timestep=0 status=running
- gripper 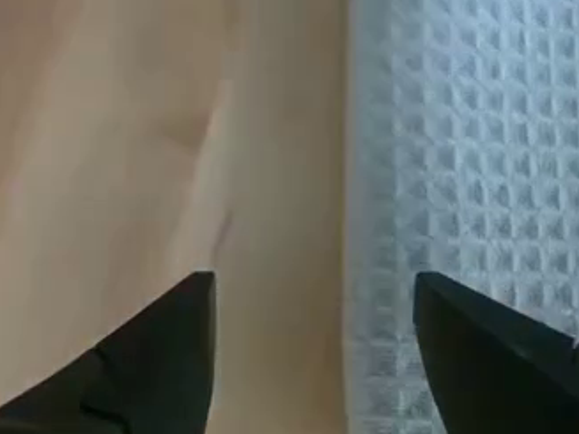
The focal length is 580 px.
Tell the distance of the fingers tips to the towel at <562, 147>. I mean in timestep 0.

7.9cm.

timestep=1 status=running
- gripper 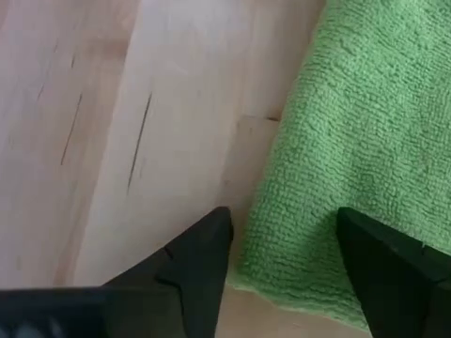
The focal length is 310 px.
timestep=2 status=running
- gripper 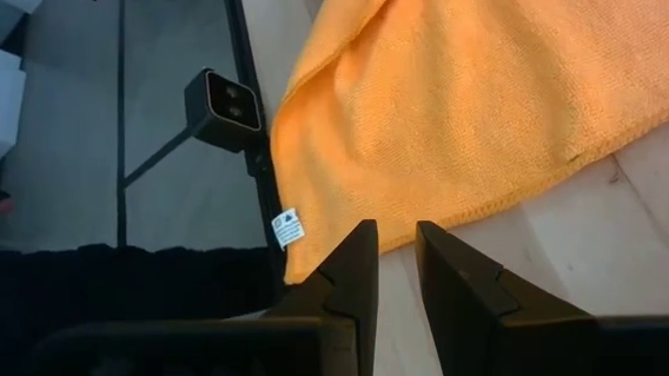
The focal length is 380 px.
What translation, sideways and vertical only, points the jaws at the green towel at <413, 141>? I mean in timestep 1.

Right by 4.6cm, up by 2.6cm.

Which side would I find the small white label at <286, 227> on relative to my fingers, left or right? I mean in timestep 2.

Left.

